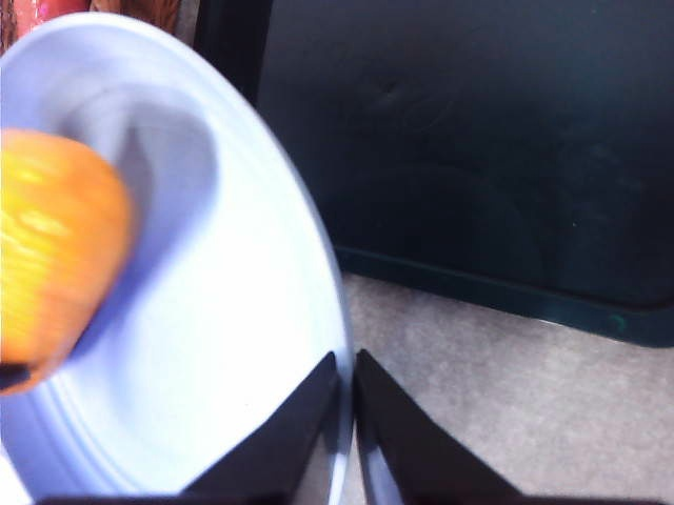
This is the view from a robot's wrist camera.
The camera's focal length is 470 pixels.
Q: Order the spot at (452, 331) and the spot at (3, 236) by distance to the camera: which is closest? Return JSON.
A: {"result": "spot at (3, 236)"}
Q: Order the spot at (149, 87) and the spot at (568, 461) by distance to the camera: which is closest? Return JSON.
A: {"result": "spot at (149, 87)"}
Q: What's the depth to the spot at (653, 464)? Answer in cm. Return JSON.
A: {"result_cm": 15.1}
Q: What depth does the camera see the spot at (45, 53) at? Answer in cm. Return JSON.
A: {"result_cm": 13.8}
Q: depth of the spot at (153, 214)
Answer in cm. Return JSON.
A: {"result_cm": 15.6}
